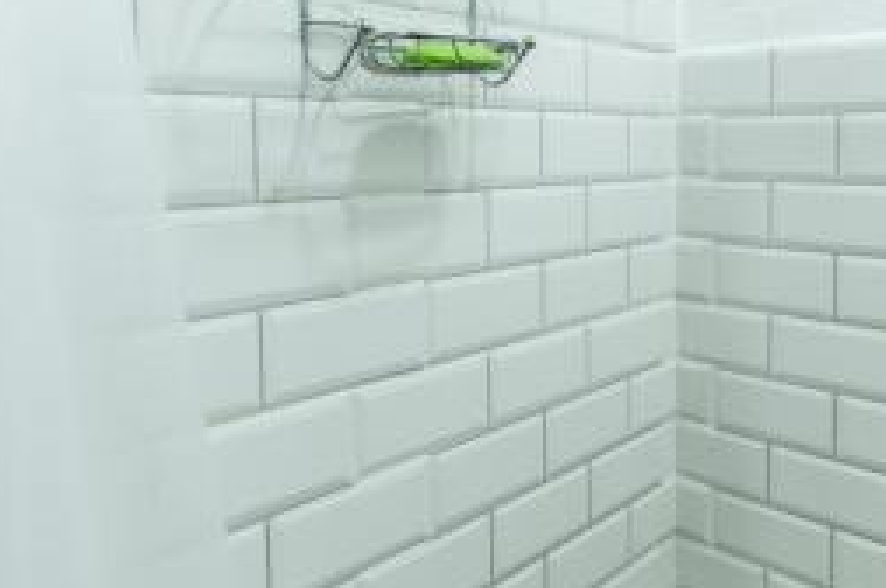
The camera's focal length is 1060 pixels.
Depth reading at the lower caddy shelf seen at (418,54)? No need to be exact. 83 cm
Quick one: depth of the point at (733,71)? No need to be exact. 120 cm
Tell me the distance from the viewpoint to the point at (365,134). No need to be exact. 89 cm
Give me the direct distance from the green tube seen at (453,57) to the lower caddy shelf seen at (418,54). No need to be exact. 3 cm
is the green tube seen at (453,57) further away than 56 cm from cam Yes
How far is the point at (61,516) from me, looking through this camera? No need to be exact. 57 cm
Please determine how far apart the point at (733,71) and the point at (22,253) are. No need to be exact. 82 cm
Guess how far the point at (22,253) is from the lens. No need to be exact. 56 cm
